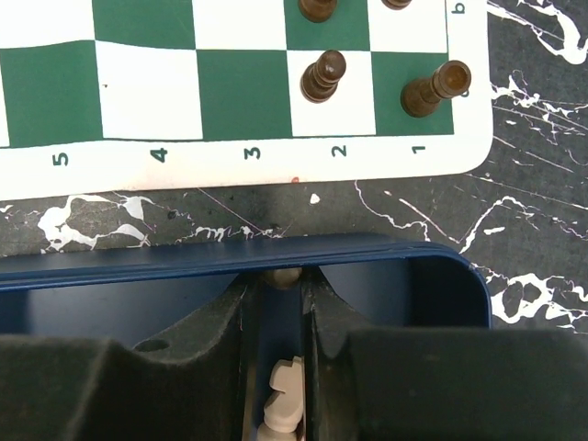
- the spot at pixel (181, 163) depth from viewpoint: 6.3 inches
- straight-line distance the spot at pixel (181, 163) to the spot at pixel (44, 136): 2.0 inches
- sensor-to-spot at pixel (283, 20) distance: 6.5 inches
